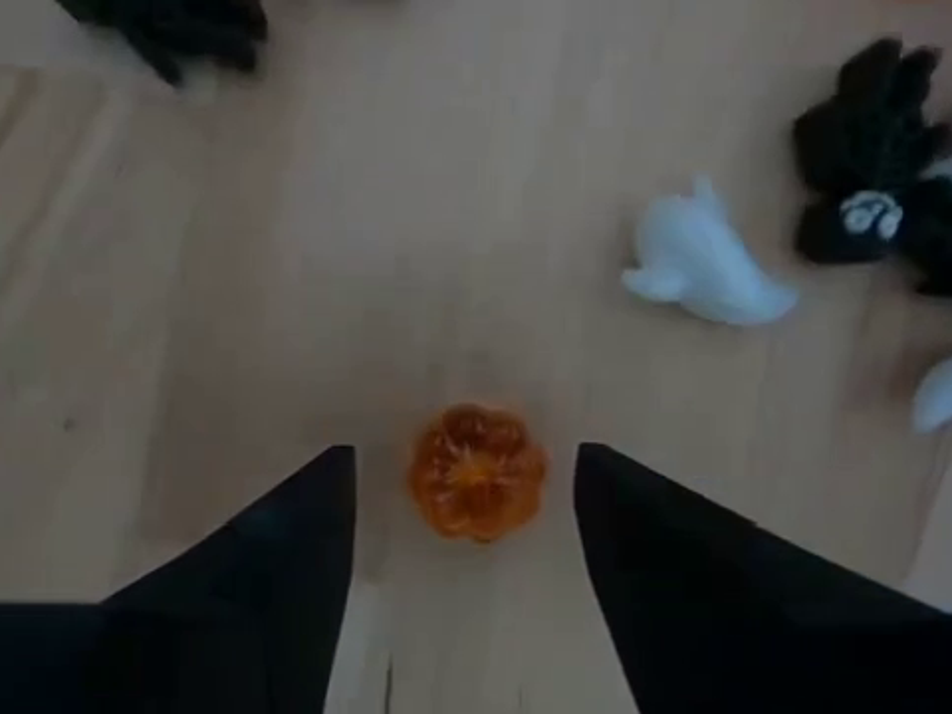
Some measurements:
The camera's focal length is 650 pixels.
I need the actual distance from the small white ghost at <701, 270> to the orange pumpkin trinket at <476, 476>, not the on-screen one. A rough figure will do.
Answer: ~5 centimeters.
Any idea how wide the orange pumpkin trinket is? A rough figure will do.
Answer: ~2 centimeters.
